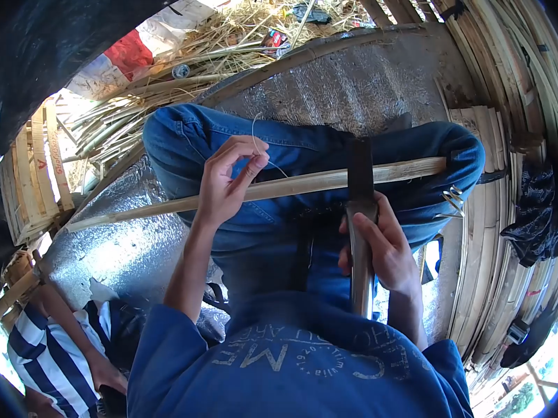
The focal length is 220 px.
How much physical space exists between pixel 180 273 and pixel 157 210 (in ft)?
0.439

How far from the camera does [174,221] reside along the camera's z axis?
47.4cm

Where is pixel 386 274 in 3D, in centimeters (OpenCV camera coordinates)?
(11.8, 7.3, 20.8)

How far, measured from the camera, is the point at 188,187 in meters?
0.336

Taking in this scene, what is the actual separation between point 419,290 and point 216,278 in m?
0.462

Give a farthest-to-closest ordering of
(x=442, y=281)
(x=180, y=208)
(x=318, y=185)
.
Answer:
(x=442, y=281)
(x=180, y=208)
(x=318, y=185)

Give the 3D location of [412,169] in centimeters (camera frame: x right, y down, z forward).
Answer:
(19.0, -5.6, 25.9)

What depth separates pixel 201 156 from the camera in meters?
0.316

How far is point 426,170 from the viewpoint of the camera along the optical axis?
25.4 cm

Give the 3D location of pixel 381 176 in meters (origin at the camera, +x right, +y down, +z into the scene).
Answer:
(0.143, -0.045, 0.274)

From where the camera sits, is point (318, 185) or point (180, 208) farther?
point (180, 208)

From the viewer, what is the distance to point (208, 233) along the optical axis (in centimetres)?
28.4

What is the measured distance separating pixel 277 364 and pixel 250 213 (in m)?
0.244

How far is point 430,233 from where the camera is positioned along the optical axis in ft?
0.982

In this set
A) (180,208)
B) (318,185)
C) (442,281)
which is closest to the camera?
(318,185)

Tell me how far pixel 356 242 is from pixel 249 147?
0.577 feet

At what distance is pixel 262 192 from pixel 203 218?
0.092 m

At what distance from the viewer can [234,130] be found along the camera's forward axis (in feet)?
1.089

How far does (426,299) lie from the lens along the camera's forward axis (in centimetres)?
54.2

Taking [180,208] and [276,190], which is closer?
[276,190]

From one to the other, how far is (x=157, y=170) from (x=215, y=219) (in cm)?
16.0

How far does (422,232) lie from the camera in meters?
0.299
